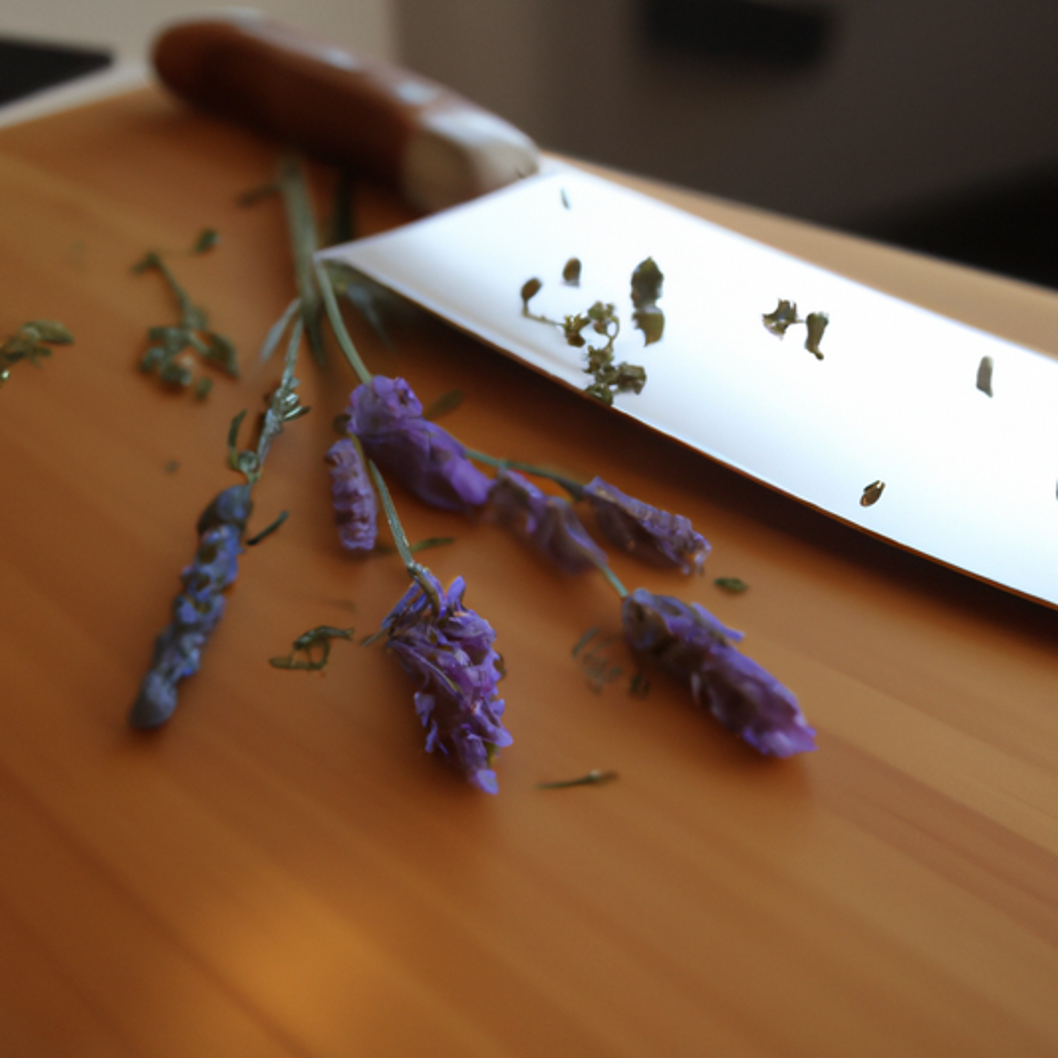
How wide is the knife handle at x=344, y=108 from the gripper's point of view?
28 mm
I want to know how far the lavender sprig at x=213, y=562 is from the camera.
247 mm
